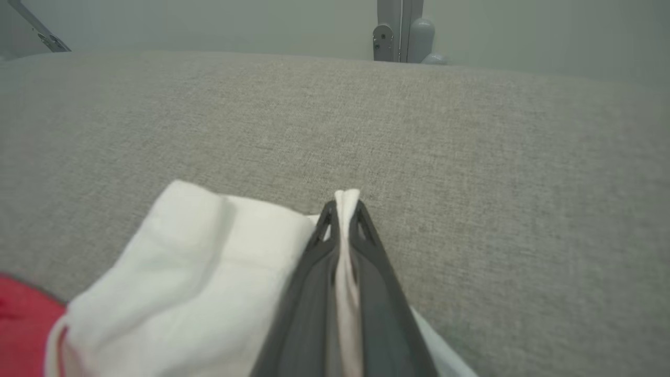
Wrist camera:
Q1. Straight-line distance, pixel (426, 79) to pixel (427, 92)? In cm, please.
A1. About 1.6 centimetres.

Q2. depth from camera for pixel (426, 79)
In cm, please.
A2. About 15.8 centimetres.

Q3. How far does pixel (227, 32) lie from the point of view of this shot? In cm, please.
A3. About 47.5 centimetres.

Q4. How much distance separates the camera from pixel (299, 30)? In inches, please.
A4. About 16.9 inches.

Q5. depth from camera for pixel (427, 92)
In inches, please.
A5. About 5.8 inches.

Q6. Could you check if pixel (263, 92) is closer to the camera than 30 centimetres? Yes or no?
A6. Yes.

